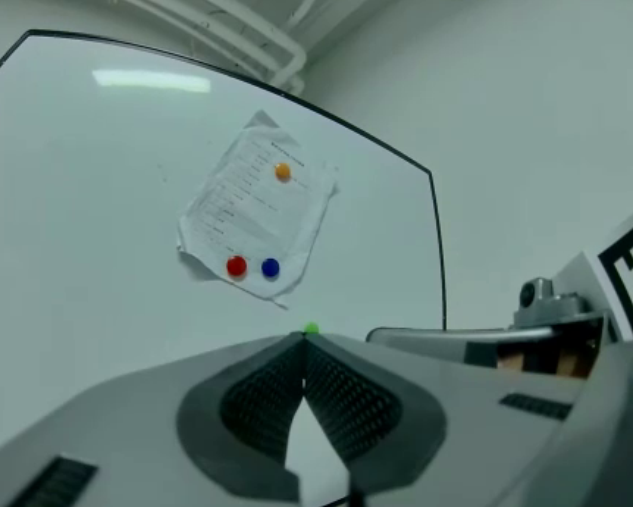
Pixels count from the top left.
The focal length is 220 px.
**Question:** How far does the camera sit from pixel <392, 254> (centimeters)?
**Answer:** 51.2 cm

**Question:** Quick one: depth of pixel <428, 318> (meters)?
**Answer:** 0.559 m

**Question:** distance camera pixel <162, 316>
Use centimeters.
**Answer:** 25.3 cm

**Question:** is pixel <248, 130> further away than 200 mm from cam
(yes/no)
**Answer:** Yes

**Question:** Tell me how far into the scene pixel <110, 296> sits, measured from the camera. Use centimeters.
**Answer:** 21.9 cm

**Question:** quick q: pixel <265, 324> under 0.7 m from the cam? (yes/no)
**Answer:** Yes

